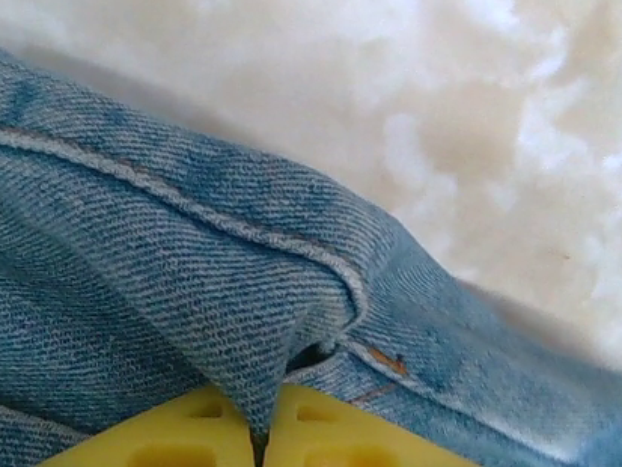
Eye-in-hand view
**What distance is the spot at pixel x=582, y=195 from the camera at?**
about 0.220 m

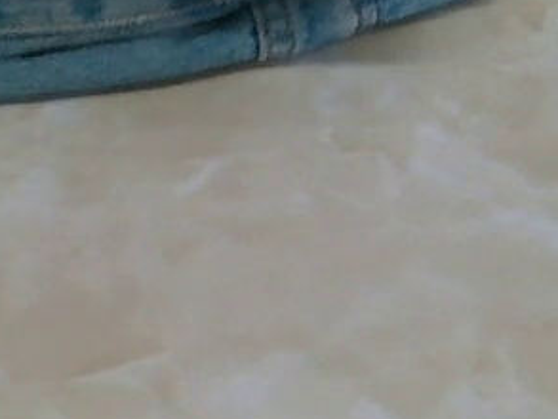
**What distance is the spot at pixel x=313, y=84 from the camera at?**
about 0.233 m

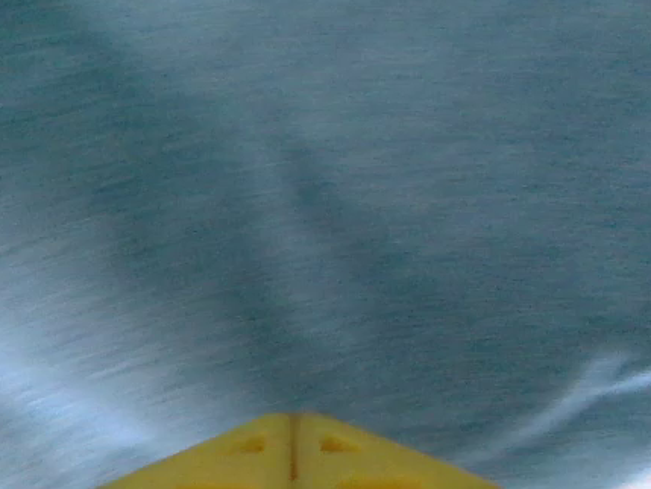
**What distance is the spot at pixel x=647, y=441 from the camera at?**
about 0.157 m

